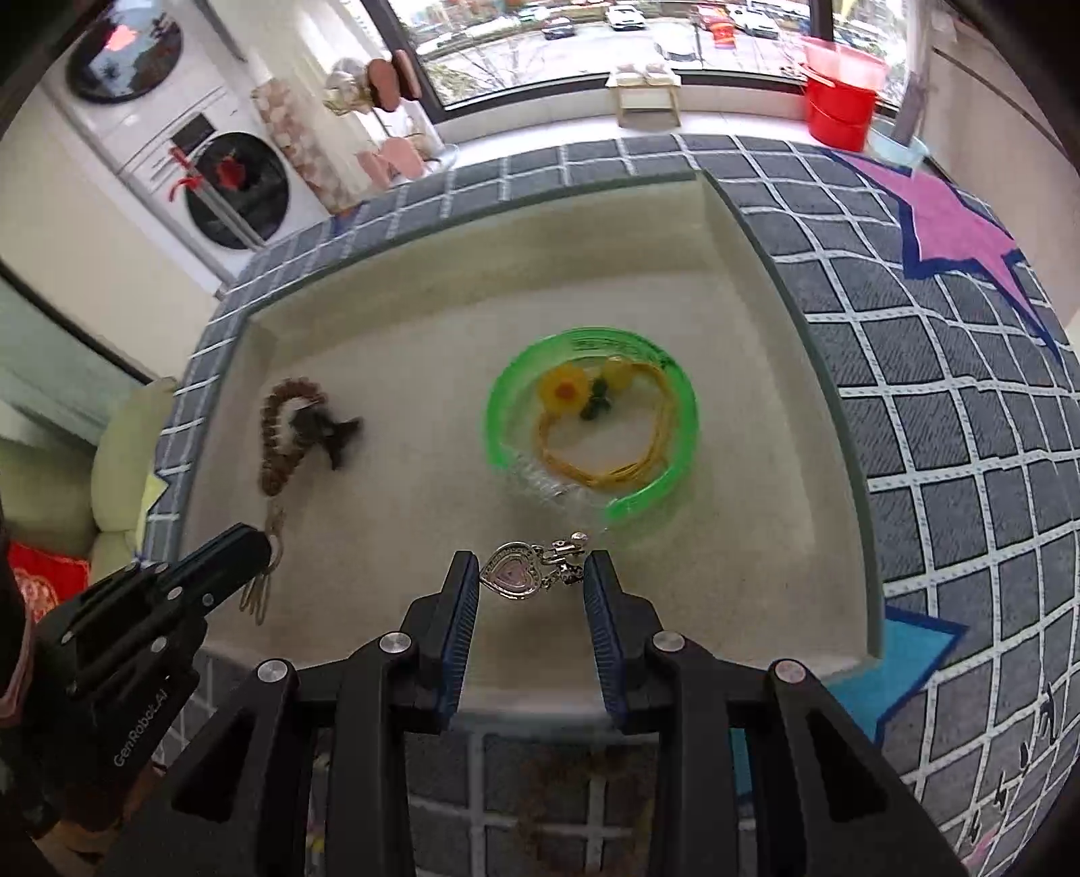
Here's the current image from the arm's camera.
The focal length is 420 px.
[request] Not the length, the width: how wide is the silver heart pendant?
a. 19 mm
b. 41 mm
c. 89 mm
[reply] a.
